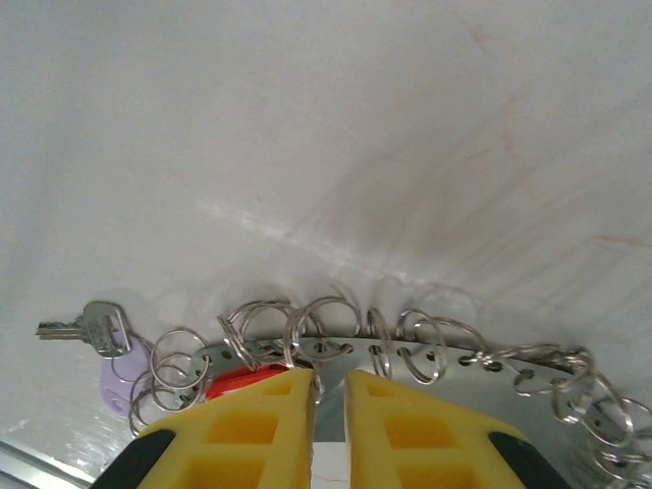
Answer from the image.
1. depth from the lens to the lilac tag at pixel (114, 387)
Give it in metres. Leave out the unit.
0.181
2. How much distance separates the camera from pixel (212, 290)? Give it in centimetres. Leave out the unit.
14.4
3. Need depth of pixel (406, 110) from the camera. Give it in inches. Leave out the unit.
4.1
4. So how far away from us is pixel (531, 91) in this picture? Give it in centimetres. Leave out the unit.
9.6
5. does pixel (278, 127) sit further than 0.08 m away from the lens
yes
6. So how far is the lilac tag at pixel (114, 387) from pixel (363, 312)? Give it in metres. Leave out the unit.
0.126
